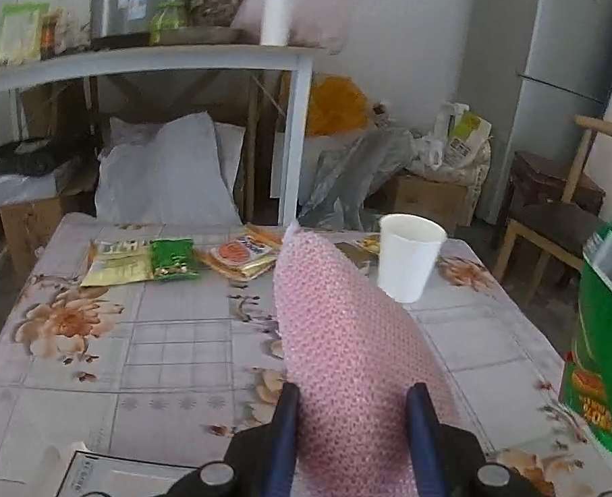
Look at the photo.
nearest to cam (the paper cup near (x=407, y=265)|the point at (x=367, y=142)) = paper cup near (x=407, y=265)
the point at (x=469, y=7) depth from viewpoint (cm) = 181.7
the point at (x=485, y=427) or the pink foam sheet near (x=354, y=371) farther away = point at (x=485, y=427)
